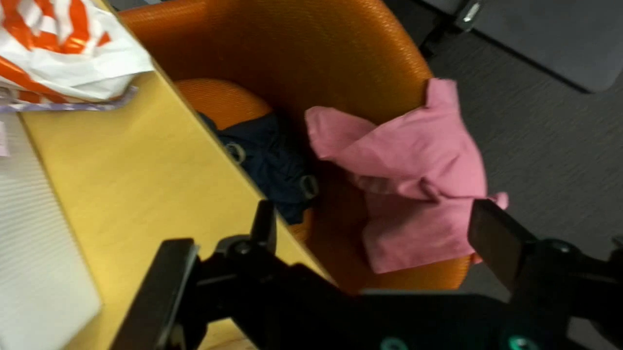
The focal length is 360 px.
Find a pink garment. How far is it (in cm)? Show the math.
Position in the image: (410, 158)
Edges: (389, 121), (423, 264)
Span in pixels = sqrt((423 - 389)^2 + (264 - 121)^2) = 147 px
Physical span ≈ 18.7 cm
Depth = focal length * physical span / span in pixels = 360 * 18.7 / 147 = 45.8 cm
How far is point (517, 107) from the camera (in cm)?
117.7
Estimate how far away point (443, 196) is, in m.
0.422
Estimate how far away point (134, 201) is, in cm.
46.1
